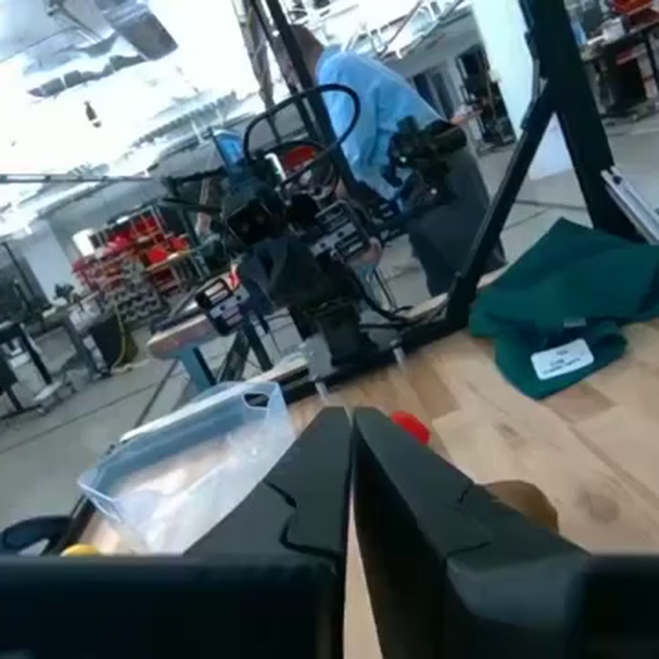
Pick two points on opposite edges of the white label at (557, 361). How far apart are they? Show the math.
Actual size ≈ 5.2 cm
Edge pixels: (534, 369), (590, 350)
Size in the image = √((590 - 534)² + (369 - 350)²) = 59 px
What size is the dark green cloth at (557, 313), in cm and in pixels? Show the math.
Actual size ≈ 19.3 cm
Edge pixels: (496, 362), (644, 245)
Size in the image = √((644 - 496)² + (362 - 245)²) = 189 px
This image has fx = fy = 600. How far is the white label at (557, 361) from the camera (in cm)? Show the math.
Depth = focal length × actual size / size in the image = 600 × 5.2 / 59 = 52.9 cm
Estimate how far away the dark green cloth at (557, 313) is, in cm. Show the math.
Depth = focal length × actual size / size in the image = 600 × 19.3 / 189 = 61.3 cm
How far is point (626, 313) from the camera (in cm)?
57.3
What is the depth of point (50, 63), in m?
4.70
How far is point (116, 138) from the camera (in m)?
4.93
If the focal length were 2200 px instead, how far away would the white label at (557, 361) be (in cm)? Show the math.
Depth = focal length × actual size / size in the image = 2200 × 5.2 / 59 = 193.9 cm
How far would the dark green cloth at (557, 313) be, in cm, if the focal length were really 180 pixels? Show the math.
Depth = focal length × actual size / size in the image = 180 × 19.3 / 189 = 18.4 cm
